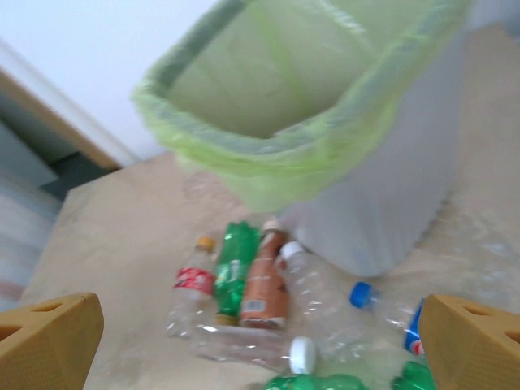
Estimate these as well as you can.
The green bottle at pixel column 240, row 243 lies roughly 40.0 centimetres from the fingertips.
The forward distance from the fingertips along the approach axis to the green bag at pixel column 279, row 93 is 37.8 centimetres.
The TCP must translate sideways to align with the green bag at pixel column 279, row 93, by 2.3 centimetres to the right.
